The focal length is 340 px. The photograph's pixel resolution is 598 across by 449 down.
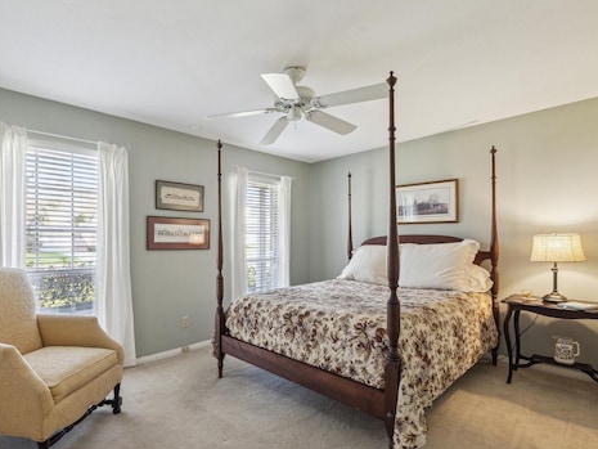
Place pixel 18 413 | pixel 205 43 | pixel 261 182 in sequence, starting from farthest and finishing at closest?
pixel 261 182
pixel 205 43
pixel 18 413

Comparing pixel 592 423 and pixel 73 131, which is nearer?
pixel 592 423

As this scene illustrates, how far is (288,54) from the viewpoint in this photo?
7.77ft

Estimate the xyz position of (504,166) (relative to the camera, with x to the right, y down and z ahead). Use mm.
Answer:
(2076, -580, 3847)

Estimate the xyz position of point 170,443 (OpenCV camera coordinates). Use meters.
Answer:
(-0.81, 1.37, 2.00)

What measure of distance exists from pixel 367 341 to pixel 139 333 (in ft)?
7.96

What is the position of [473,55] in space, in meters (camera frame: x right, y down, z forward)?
(1.15, -1.12, 2.53)

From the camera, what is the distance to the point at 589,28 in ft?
7.58

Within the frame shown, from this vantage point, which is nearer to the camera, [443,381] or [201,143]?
[443,381]

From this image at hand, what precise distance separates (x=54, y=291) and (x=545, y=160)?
4.75 meters

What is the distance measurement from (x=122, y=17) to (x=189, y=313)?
2951 millimetres

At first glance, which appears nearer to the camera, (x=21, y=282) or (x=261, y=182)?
(x=21, y=282)

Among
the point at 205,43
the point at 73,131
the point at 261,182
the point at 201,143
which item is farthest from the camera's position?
the point at 261,182

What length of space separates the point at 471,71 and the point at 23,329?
3.70 m

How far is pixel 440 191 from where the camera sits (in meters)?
4.25

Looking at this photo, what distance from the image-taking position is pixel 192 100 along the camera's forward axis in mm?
3044

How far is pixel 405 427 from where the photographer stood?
189 centimetres

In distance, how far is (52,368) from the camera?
1.81 metres

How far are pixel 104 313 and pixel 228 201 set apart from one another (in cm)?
194

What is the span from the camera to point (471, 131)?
4083 millimetres

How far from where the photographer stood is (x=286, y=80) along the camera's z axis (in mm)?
2171

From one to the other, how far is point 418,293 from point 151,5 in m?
2.95

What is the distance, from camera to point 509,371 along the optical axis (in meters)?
3.14
